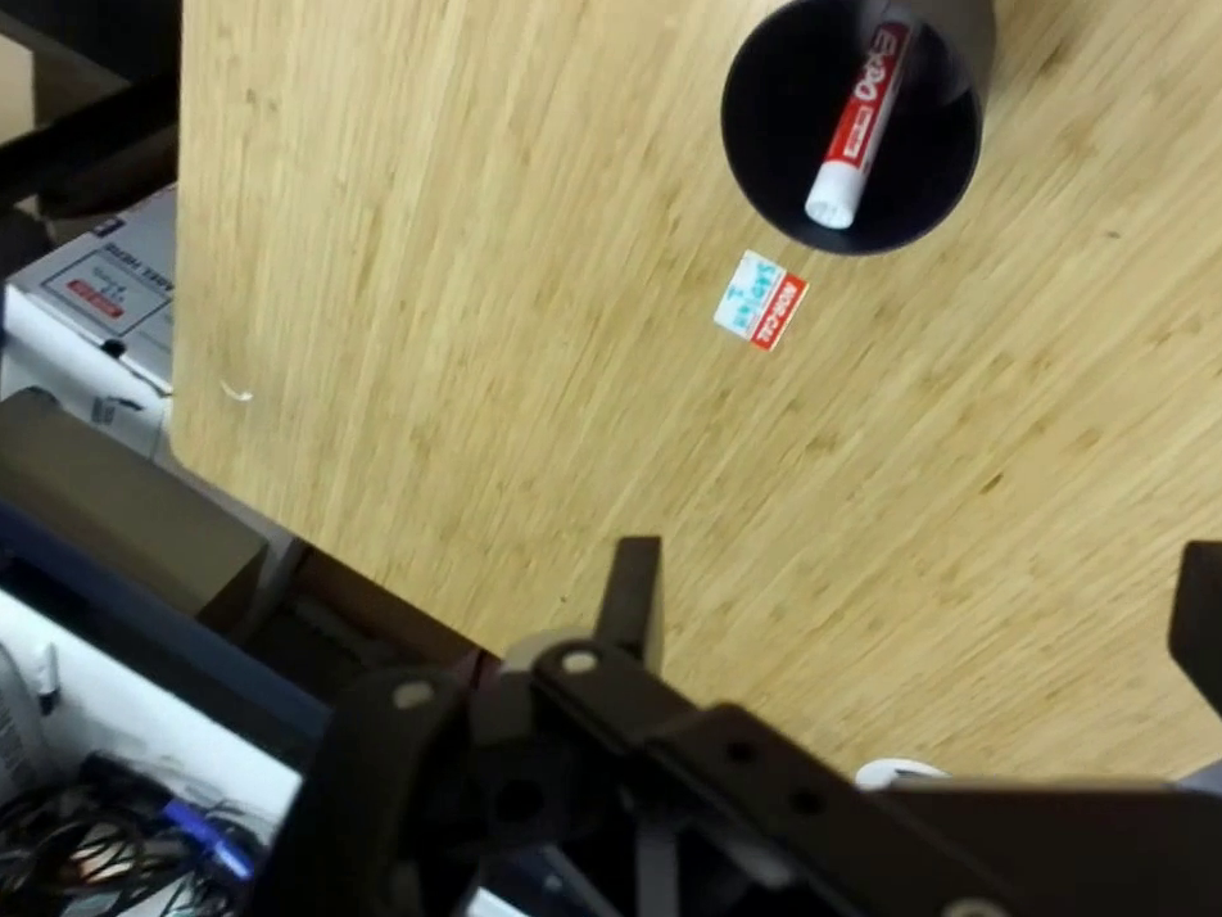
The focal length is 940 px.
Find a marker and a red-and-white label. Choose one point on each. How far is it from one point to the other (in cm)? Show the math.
Marker: at (846, 167), depth ≈ 33.7 cm
Red-and-white label: at (755, 311), depth ≈ 51.2 cm
Difference across the image ≈ 3.9 cm
Depth difference = 51.2 - 33.7 = 17.5 cm
Straight-line distance = sqrt(difference across the image^2 + depth difference^2) = sqrt(3.9^2 + 17.5^2) = 17.9 cm
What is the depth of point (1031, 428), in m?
0.51
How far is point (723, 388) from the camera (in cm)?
55.2
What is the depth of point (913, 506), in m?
0.57
